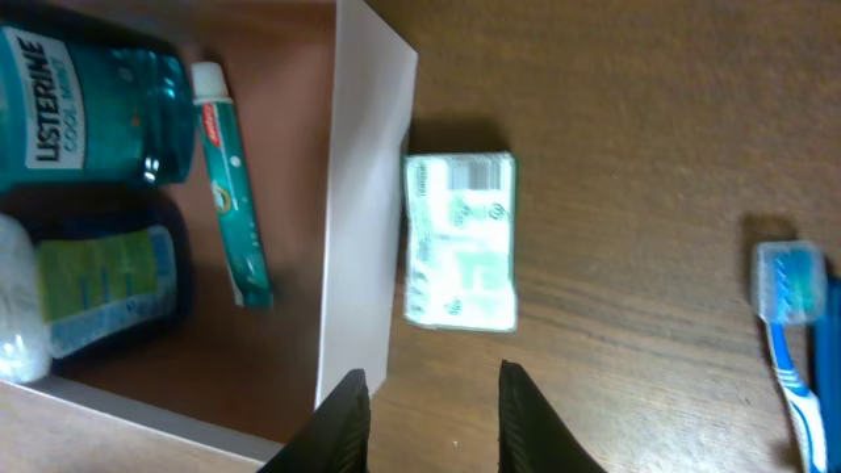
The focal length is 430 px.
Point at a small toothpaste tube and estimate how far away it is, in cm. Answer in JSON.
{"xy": [214, 104], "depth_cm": 24.8}
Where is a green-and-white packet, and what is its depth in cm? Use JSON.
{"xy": [460, 184], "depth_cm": 20.3}
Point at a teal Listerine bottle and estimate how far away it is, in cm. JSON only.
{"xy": [97, 116], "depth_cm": 20.9}
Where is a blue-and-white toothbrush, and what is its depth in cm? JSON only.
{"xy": [790, 267], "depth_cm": 18.8}
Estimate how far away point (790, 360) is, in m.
0.20
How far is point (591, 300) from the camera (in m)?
0.22
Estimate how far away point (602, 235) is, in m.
0.22
